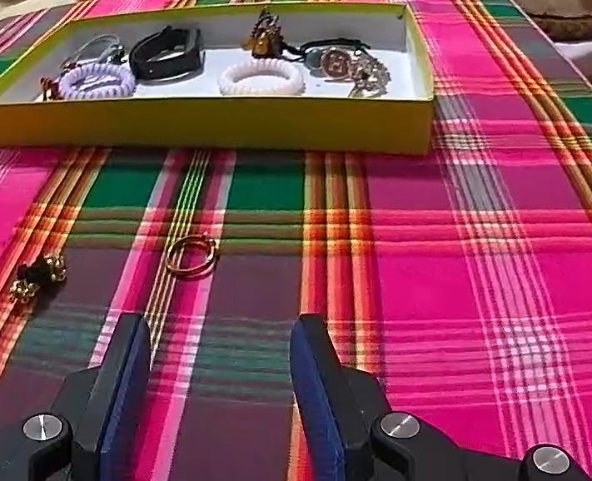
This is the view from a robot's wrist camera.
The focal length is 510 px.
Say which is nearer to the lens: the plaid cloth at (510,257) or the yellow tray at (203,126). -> The plaid cloth.
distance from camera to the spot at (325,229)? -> Roughly 22.9 centimeters.
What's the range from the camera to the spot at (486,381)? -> Roughly 16.9 centimeters.
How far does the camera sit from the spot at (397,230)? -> Roughly 22.8 centimeters.
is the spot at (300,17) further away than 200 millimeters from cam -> Yes.
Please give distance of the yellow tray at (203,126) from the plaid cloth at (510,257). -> Roughly 16.8 centimeters.
